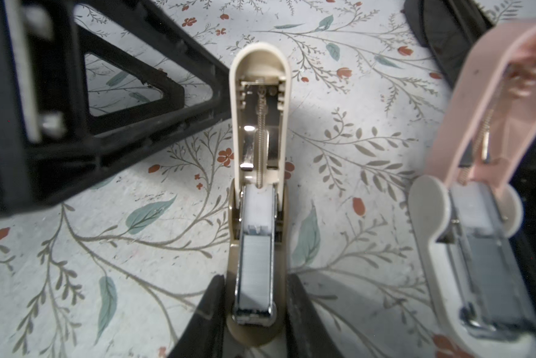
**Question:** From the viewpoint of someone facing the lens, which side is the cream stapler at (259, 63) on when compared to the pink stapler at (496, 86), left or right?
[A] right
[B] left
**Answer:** [A]

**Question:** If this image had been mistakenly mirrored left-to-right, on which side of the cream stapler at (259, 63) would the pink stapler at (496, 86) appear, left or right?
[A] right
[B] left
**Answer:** [B]

